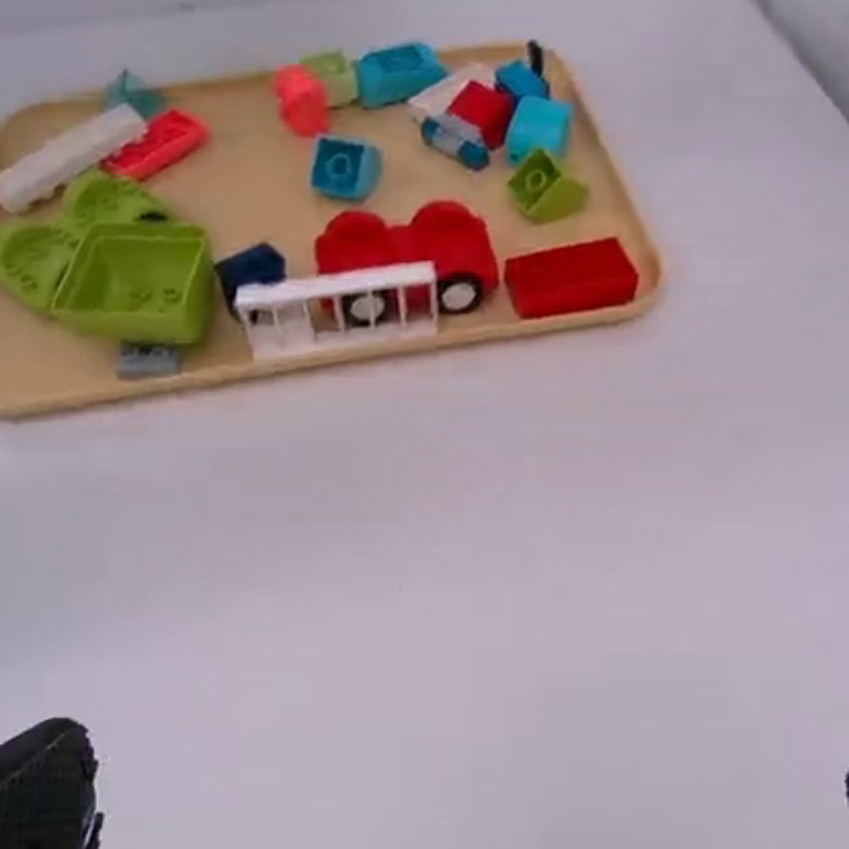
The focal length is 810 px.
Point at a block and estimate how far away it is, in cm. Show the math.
Position in the image: (345, 165)
Edges: (315, 163), (377, 174)
Apparent size = √((377 − 315)² + (174 − 163)²) = 63 px
Physical size ≈ 3.9 cm
Depth = focal length × physical size ÷ apparent size = 810 × 3.9 ÷ 63 = 50.1 cm
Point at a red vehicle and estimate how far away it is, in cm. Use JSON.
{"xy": [446, 236], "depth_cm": 42.9}
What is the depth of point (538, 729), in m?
0.32
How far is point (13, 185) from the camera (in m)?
0.47
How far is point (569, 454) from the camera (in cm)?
38.9
